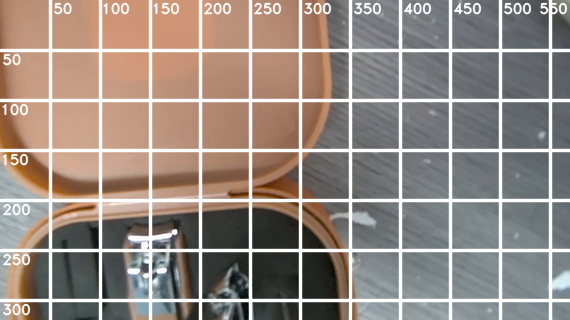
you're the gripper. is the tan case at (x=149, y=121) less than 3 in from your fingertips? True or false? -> True
